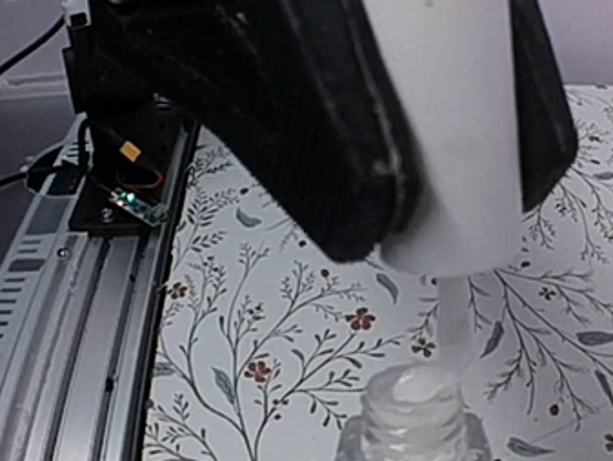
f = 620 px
**Identify whichever of the spot at <31, 75> and the white cylindrical cap near <441, 93> lies farther from the camera. Answer in a sentence.**
The spot at <31, 75> is further away.

**How far back from the lens is the spot at <291, 328> (centimetres)? Tell me briefly.**
39.8 cm, roughly.

**Tell me which of the spot at <393, 454> and the spot at <106, 8> is more distant from the lens. Answer in a sentence.**
My answer is the spot at <106, 8>.

**For this image, determine the depth of the spot at <71, 8>. (in centimetres) Answer in a sentence.**
It's about 42.9 cm away.

**Determine the distance from the white cylindrical cap near <441, 93> to the spot at <393, 454>. (in centimetres) Answer in a sentence.**
I get 4.3 cm.

**Tell me how far into the scene the spot at <564, 297> sits, measured from the camera. (in centimetres) Answer in a sentence.**
The camera is 40.6 cm from the spot at <564, 297>.

